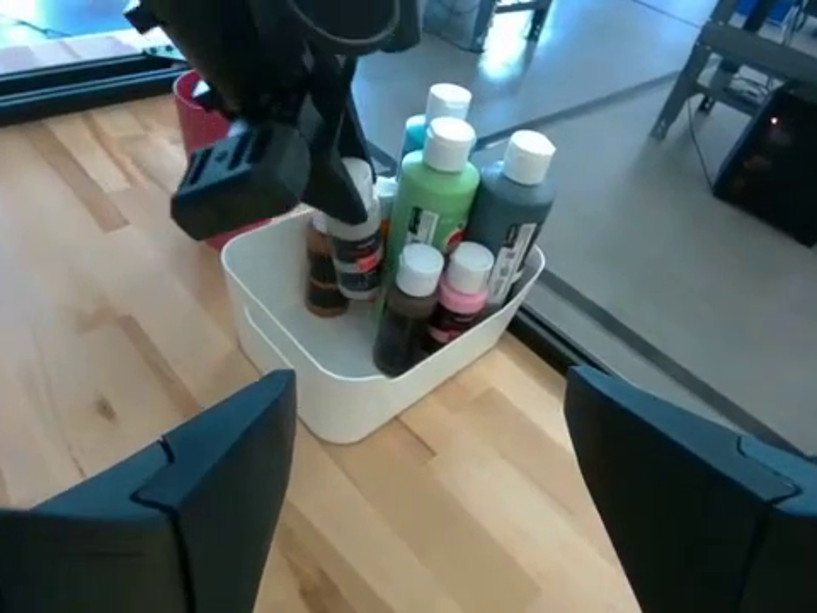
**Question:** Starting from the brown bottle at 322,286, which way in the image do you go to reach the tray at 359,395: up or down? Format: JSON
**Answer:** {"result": "down"}

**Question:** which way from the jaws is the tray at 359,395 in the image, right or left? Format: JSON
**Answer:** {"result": "left"}

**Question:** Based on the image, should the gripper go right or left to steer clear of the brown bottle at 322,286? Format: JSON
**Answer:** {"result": "right"}

